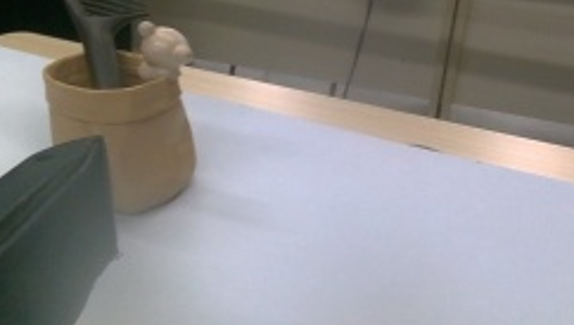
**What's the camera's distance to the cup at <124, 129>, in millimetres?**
284 millimetres

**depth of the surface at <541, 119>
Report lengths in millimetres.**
1399 millimetres

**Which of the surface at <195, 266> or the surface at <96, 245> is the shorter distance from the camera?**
the surface at <96, 245>

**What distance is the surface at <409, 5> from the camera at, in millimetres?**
1407 millimetres

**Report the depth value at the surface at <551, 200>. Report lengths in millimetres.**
329 millimetres

